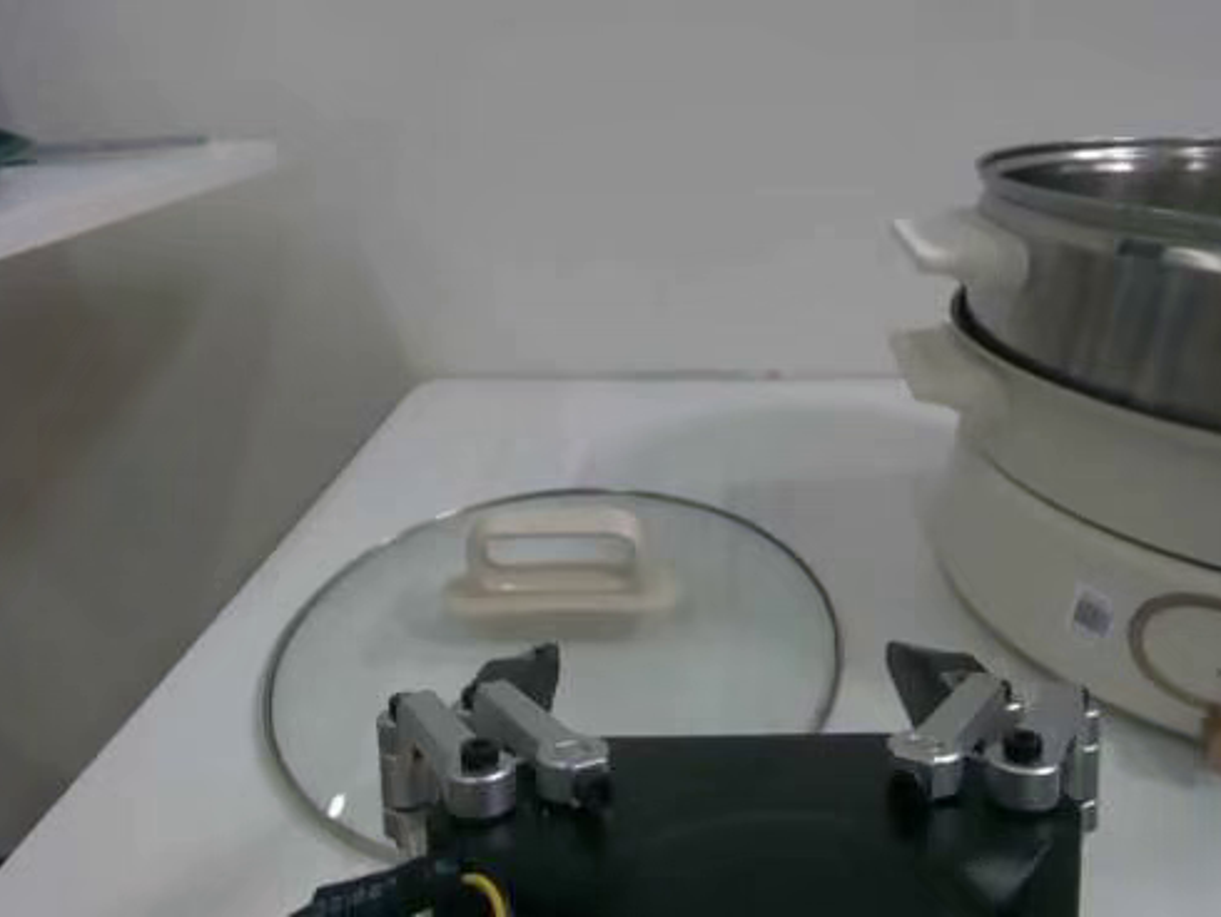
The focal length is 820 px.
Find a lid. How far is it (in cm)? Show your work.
Location: (684, 611)
Endpoints: (265, 730), (808, 570)
Span in the image = √((808 - 265)² + (730 - 570)²) = 566 px
Actual span ≈ 28.4 cm
Depth = focal length · actual span / span in the image = 820 · 28.4 / 566 = 41.1 cm
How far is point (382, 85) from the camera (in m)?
0.639
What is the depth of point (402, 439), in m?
0.635
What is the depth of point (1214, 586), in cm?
30.8
